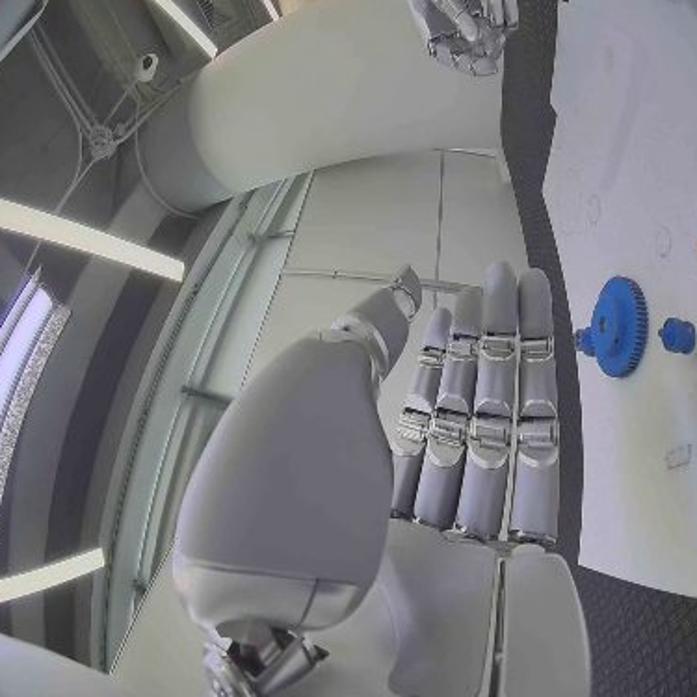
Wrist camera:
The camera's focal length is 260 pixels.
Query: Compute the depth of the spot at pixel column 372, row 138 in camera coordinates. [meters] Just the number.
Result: 1.16
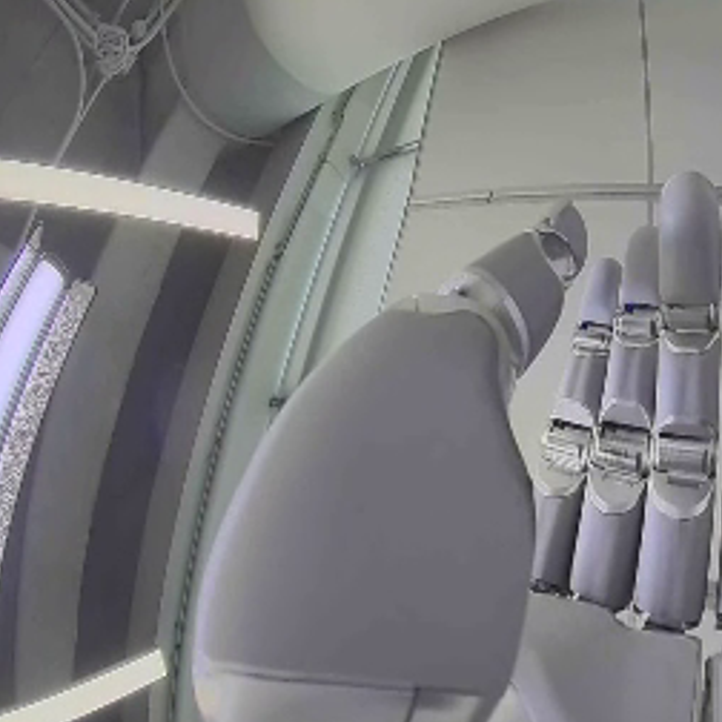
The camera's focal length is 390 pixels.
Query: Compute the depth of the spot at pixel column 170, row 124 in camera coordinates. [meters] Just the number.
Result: 1.71
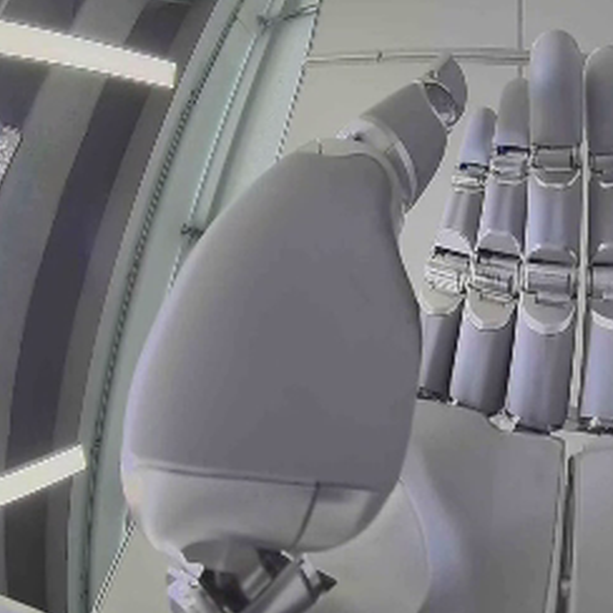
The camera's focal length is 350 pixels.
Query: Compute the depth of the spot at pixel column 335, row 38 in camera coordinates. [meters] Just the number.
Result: 1.18
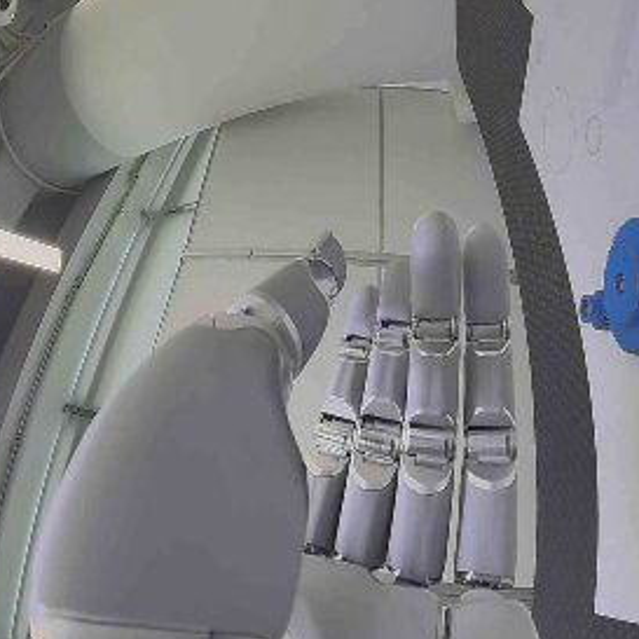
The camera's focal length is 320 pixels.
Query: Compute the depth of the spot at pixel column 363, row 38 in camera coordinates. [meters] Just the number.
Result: 1.02
